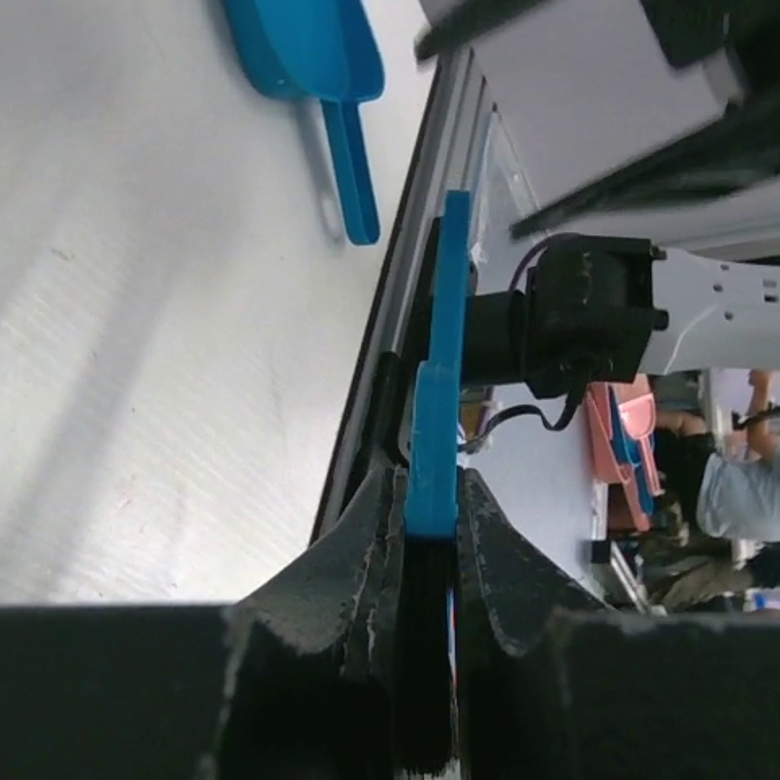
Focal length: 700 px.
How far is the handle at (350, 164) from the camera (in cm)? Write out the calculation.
True size ≈ 7.3 cm
Edges: (339, 103), (366, 245)
Size in the image = √((366 - 339)² + (245 - 103)²) = 145 px
Depth = focal length × true size / size in the image = 700 × 7.3 / 145 = 35.2 cm
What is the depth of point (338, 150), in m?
0.36
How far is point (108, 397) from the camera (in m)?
0.23
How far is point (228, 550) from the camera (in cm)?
28.2
